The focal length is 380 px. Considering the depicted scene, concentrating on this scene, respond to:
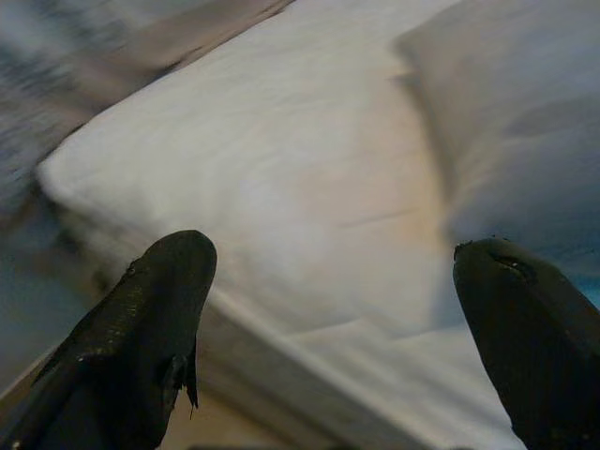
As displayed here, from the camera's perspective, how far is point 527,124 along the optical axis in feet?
0.739

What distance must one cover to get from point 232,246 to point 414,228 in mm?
176

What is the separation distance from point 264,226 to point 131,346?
323mm

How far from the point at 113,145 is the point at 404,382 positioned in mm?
477

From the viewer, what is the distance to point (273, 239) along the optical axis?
372 millimetres

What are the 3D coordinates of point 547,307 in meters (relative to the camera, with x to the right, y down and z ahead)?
(0.043, 0.014, 0.067)

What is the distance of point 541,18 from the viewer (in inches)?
10.75

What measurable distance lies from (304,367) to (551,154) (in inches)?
9.82

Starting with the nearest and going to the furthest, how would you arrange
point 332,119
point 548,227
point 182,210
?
1. point 548,227
2. point 182,210
3. point 332,119

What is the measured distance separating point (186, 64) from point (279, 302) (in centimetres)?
54.0

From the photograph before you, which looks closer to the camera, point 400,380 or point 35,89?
point 400,380

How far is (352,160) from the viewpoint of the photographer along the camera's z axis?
1.403 feet

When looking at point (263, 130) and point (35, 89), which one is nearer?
point (263, 130)

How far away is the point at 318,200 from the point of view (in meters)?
0.394

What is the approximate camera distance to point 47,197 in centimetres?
50.6

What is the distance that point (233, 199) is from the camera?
41.6 cm

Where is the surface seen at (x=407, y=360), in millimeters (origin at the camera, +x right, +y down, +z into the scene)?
(81, 105, 302)

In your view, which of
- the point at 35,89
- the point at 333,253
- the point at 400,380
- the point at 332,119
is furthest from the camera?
the point at 35,89

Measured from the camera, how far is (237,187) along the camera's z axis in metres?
0.428

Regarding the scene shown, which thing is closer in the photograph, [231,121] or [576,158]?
[576,158]

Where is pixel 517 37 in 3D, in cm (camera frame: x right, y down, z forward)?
(15.2, -13.6, 27.3)

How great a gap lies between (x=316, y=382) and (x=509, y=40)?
311 mm

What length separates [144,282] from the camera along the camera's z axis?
0.239 ft
